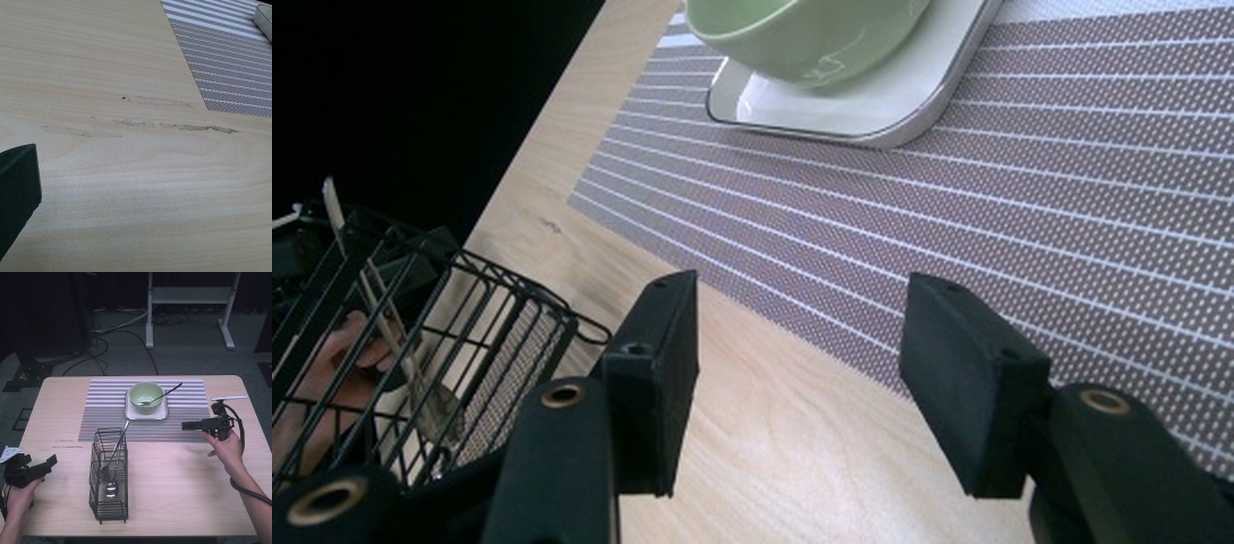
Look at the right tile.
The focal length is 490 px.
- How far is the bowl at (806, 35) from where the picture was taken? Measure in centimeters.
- The bowl at (806, 35) sits about 19.1 cm away.
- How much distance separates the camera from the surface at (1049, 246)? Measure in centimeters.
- Looks like 15.6 cm.
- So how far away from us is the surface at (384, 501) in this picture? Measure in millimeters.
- It's roughly 53 mm from the lens.
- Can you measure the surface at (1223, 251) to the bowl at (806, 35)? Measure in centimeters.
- ~14.8 cm
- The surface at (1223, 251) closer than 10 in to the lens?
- yep
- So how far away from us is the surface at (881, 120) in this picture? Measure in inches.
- About 8.6 in from the camera.
